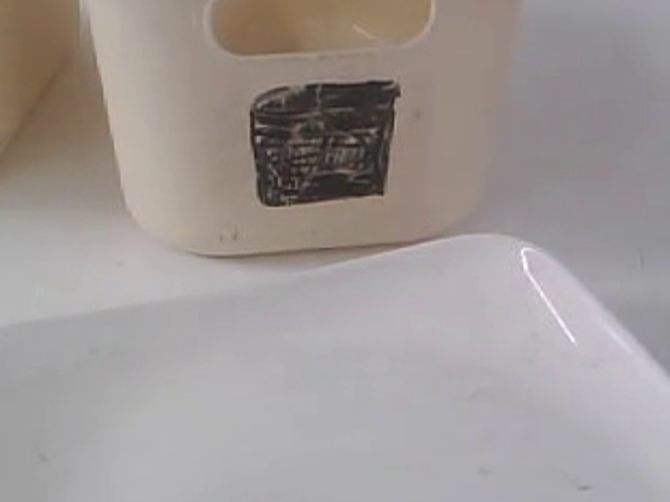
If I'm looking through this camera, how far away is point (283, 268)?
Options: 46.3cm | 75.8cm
46.3cm
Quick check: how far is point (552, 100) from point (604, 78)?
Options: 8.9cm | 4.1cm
4.1cm
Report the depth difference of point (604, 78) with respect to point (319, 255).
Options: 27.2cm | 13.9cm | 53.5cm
13.9cm
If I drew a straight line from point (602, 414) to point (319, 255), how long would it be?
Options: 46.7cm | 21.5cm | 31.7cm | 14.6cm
14.6cm
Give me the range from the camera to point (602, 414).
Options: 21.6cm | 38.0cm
38.0cm
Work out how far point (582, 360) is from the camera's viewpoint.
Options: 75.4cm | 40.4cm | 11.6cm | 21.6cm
40.4cm
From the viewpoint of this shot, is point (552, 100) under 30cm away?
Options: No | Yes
No
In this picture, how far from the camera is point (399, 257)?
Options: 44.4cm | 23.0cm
44.4cm
